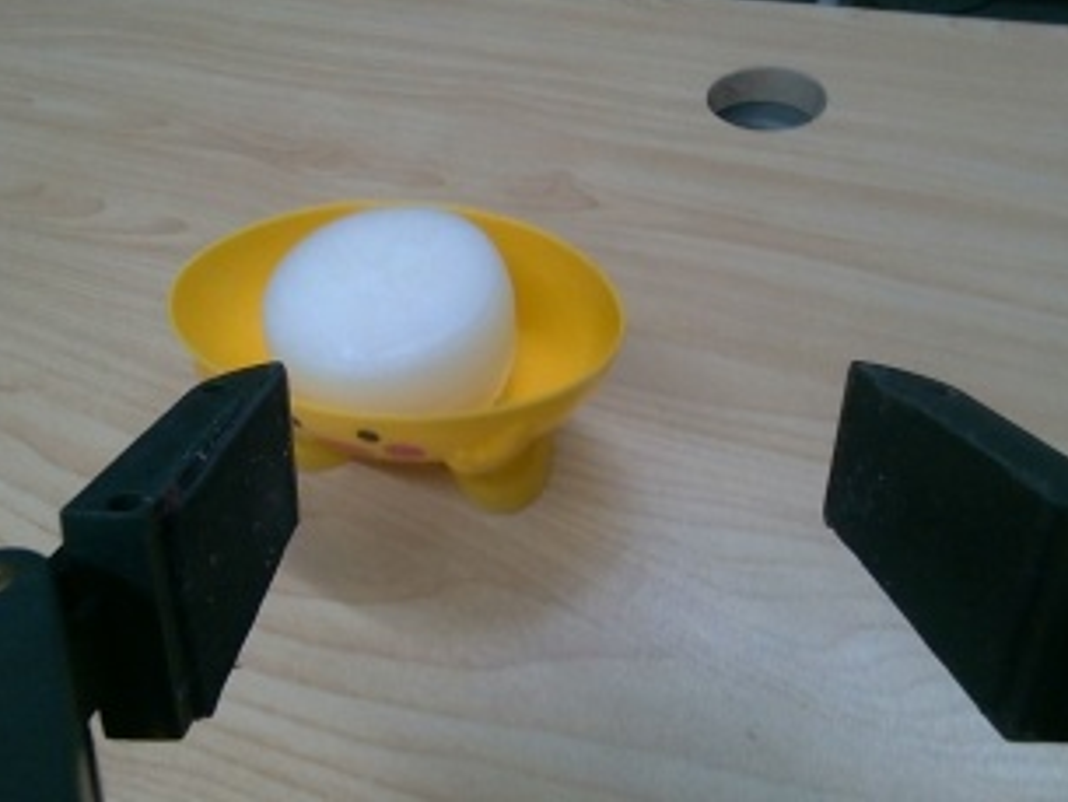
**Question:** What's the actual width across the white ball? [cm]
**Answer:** About 6.2cm

